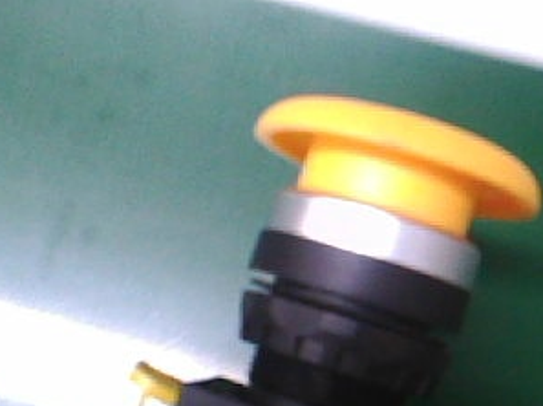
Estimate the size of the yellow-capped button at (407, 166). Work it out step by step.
Real size ~ 3.9 cm
Edge pixels: (259, 123), (540, 205)
Size in the image = sqrt((540 - 259)**2 + (205 - 123)**2) = 293 px
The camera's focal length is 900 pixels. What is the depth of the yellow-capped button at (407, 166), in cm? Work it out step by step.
Depth = focal length * real size / size in the image = 900 * 3.9 / 293 = 12.0 cm
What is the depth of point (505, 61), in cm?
16.8
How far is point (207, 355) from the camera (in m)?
0.162
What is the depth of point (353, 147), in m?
0.115
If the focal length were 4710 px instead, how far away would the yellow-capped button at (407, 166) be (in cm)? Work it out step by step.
Depth = focal length * real size / size in the image = 4710 * 3.9 / 293 = 62.7 cm
